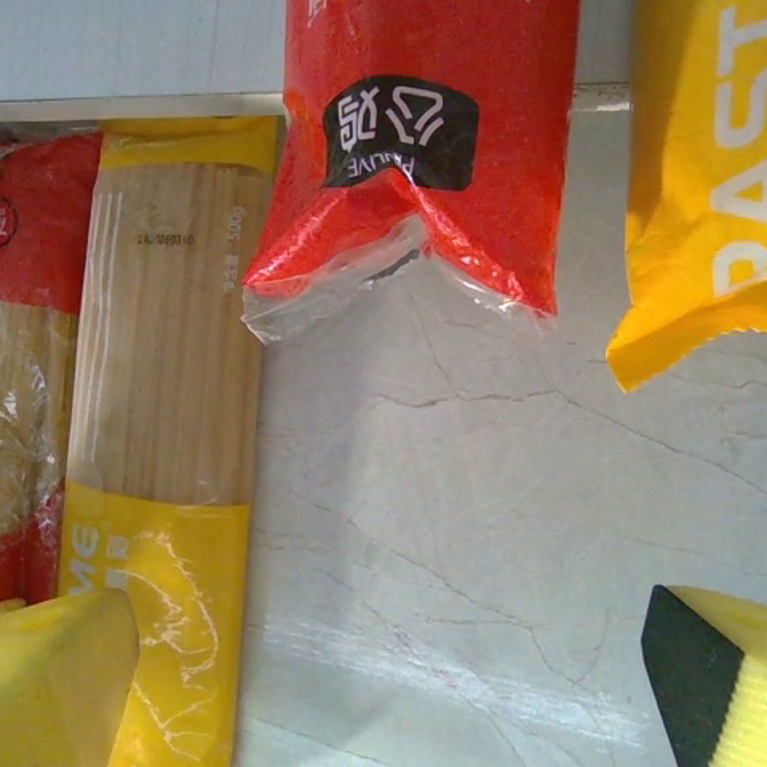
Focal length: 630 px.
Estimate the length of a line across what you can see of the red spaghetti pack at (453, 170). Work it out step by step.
Real span: about 6.9 cm
Opposite edges: (280, 170), (563, 170)
Apparent span = 563 - 280 = 283 px
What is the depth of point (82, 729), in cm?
7.8
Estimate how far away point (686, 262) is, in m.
0.122
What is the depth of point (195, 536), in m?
0.241
